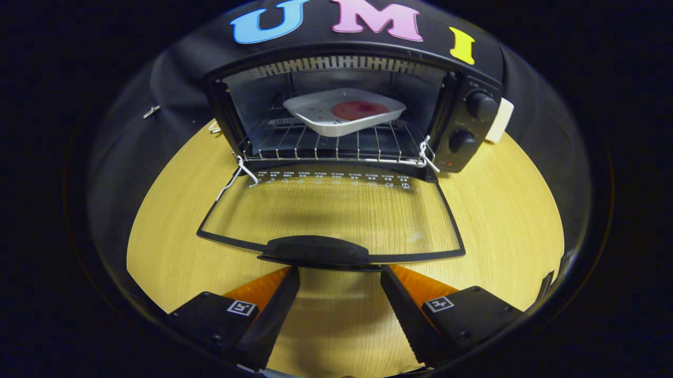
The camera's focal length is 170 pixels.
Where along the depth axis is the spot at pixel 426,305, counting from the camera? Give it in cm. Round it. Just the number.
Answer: 6
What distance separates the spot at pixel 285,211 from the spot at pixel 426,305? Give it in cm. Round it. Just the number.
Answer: 18
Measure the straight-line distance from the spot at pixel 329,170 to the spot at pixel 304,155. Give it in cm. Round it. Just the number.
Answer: 5
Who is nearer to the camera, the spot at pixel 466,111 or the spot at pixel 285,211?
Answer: spot at pixel 466,111
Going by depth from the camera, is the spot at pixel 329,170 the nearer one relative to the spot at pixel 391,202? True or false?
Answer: False
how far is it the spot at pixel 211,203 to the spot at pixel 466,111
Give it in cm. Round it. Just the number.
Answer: 36
